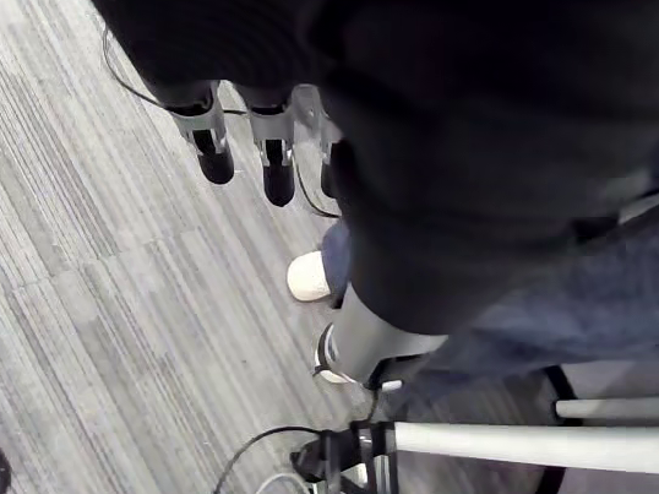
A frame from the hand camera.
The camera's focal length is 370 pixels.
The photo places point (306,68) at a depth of 74 millimetres.
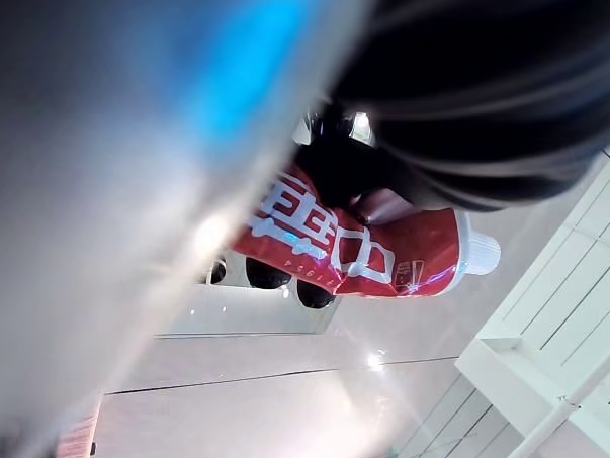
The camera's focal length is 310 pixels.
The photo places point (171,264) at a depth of 79 millimetres.
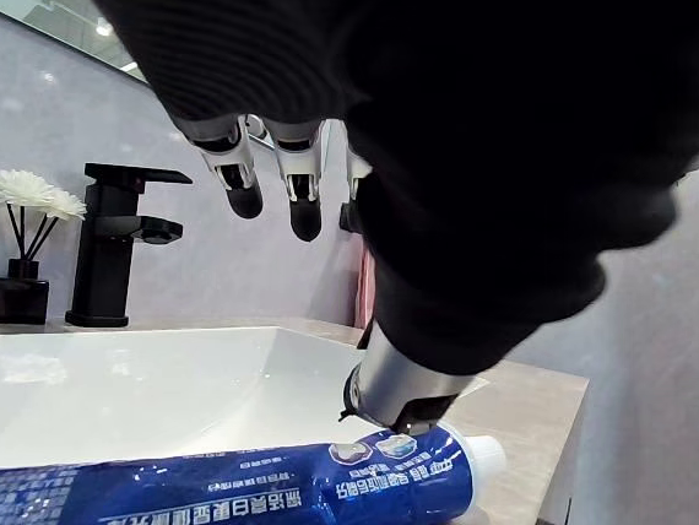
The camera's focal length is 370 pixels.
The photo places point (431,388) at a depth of 90 millimetres.
